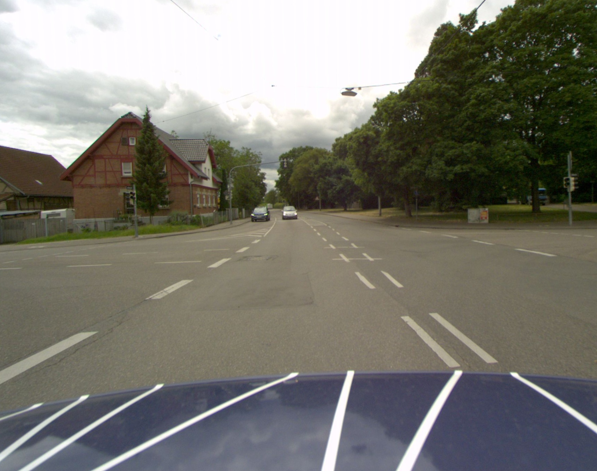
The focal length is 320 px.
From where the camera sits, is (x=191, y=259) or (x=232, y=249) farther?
(x=232, y=249)

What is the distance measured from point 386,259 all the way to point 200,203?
2810 centimetres

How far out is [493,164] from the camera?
63.6ft

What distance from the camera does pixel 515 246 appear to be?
10.9 metres

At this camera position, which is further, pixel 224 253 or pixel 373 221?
pixel 373 221

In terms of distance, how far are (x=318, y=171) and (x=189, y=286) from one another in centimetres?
4898

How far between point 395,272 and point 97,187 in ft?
105

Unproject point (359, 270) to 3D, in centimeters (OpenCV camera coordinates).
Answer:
(160, 88, 798)

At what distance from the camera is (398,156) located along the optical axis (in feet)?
76.7

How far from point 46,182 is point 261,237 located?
39297 mm

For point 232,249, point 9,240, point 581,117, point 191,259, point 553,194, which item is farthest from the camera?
point 553,194

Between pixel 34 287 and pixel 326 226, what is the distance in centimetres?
1930

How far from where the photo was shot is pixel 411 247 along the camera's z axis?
1215cm

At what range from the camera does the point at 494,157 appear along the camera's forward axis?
1883 centimetres

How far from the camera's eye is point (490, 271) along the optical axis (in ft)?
23.9

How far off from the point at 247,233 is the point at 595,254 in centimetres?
1805

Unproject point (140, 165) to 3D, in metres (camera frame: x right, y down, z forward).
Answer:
(-12.66, -5.88, 28.62)

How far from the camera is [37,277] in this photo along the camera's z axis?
418 inches

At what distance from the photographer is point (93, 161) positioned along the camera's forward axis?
31.8 m

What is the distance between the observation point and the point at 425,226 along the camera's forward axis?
22.0 metres

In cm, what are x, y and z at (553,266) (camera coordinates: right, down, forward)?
(665, 84, 738)

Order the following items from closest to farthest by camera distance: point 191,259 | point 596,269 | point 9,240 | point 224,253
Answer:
point 596,269, point 191,259, point 224,253, point 9,240
